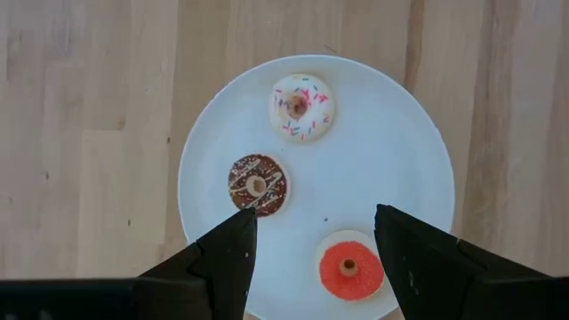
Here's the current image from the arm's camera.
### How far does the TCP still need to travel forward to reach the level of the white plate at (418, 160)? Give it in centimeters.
9.7 cm.

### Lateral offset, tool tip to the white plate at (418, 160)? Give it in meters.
Right by 0.083 m.

